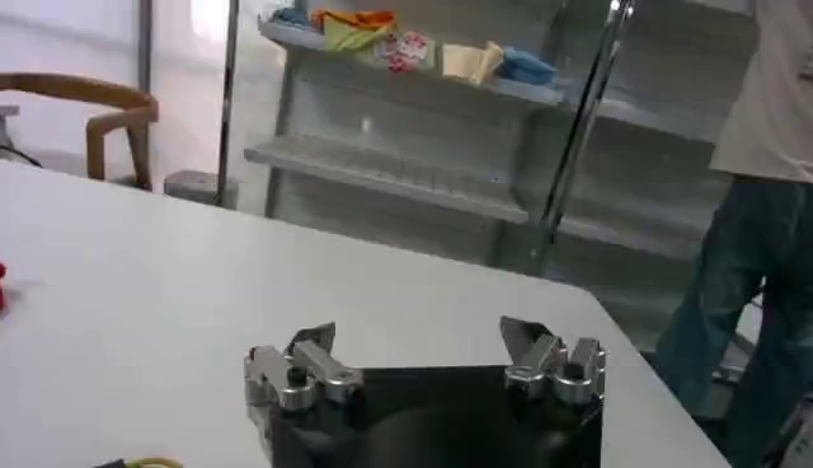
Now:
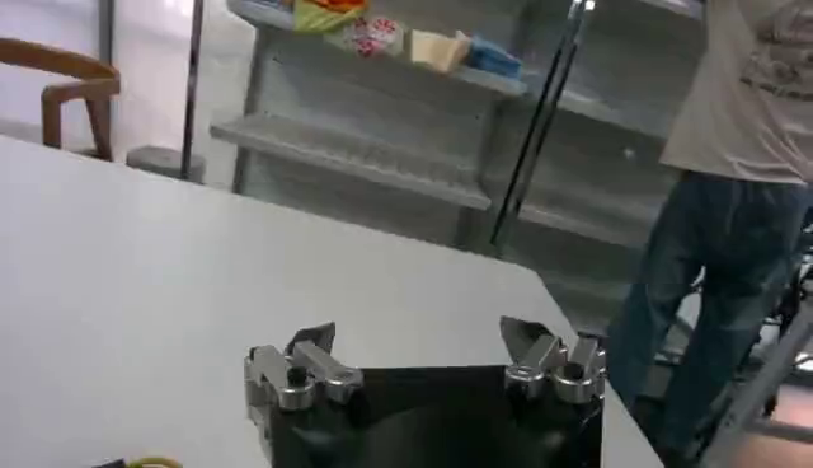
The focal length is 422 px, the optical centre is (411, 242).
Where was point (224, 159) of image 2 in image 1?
[257, 181]
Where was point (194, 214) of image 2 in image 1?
[235, 244]
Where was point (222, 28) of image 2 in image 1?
[253, 53]
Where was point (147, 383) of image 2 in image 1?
[196, 445]
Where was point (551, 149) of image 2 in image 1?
[589, 158]
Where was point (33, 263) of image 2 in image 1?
[78, 307]
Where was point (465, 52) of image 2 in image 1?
[498, 64]
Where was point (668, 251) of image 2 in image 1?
[724, 262]
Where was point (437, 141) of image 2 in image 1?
[469, 155]
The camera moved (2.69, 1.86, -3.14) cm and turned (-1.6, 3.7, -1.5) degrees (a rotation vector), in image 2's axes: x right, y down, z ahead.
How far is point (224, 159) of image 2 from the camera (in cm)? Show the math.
Match in image 1: (257, 181)
Lens distortion: small
Without the rotation = (257, 181) rotated by (1.6, -3.7, 1.5) degrees = (226, 163)
Shift in y = 163 - 159 = 4 px, too small to triangulate
Depth ≈ 149.3 cm
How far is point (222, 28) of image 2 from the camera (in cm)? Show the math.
Match in image 1: (253, 53)
Lens distortion: small
Without the rotation = (253, 53) rotated by (1.6, -3.7, 1.5) degrees = (224, 29)
Shift in x = 224 - 222 = 2 px, too small to triangulate
Depth ≈ 121.6 cm
